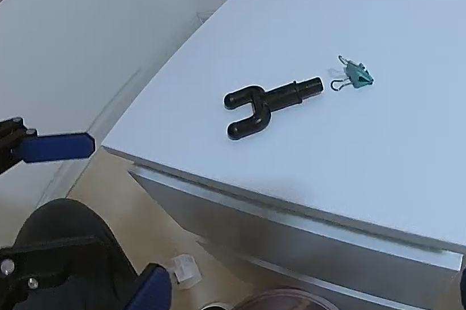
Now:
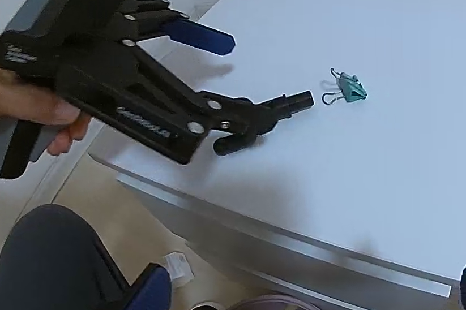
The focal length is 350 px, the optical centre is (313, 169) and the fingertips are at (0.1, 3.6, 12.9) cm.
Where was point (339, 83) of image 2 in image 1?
[346, 70]
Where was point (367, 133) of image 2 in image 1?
[372, 117]
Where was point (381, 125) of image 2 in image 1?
[386, 109]
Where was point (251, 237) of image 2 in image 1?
[259, 220]
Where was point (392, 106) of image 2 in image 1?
[396, 91]
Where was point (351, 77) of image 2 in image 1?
[358, 64]
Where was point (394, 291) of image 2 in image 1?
[404, 268]
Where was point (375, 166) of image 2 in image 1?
[382, 145]
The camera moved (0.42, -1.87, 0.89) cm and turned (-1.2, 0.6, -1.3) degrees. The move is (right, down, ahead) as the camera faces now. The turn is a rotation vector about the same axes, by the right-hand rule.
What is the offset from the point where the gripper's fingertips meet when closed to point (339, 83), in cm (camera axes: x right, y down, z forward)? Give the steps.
Match in image 1: (346, 70)
Lens distortion: small
Corrected for the turn = (346, 70) rotated by (1.2, -0.6, 1.3) degrees = (345, 63)
Disparity in y = 63 - 83 = -20 px
Pixels from centre = 63 - 169 = -106 px
Depth = (focal length · move down - pixels from centre · move ahead) / disparity = (350 · (-1.87) - (-106) · 0.89) / (-20) = (-654.5 - (-94.34)) / (-20) = -560.16 / (-20) = 28.0 cm
Right of the camera ≈ 2.1 cm
Down from the camera ≈ -7.1 cm
From the fingertips = (right, down, depth) - fingertips = (2.1, -7.1, 28.0) - (0.1, 3.6, 12.9) = (2.0, -10.7, 15.1) cm
Between the fingers? no
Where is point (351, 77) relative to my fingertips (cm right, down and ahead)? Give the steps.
Match in image 1: (358, 64)
Lens distortion: small
Corrected for the turn = (358, 64) rotated by (1.2, -0.6, 1.3) degrees = (357, 57)
Disparity in y = 57 - 77 = -20 px
Pixels from centre = 57 - 169 = -112 px
Depth = (focal length · move down - pixels from centre · move ahead) / disparity = (350 · (-1.87) - (-112) · 0.89) / (-20) = (-654.5 - (-99.68)) / (-20) = -554.82 / (-20) = 27.7 cm
Right of the camera ≈ 3.1 cm
Down from the camera ≈ -7.5 cm
From the fingertips = (right, down, depth) - fingertips = (3.1, -7.5, 27.7) - (0.1, 3.6, 12.9) = (3.0, -11.1, 14.8) cm
Between the fingers? no
